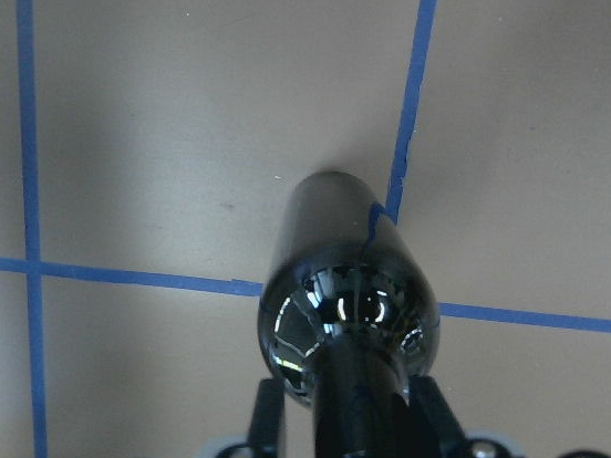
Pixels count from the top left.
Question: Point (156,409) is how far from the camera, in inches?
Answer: 15.5 in

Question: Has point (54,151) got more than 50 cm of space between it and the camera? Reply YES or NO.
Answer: NO

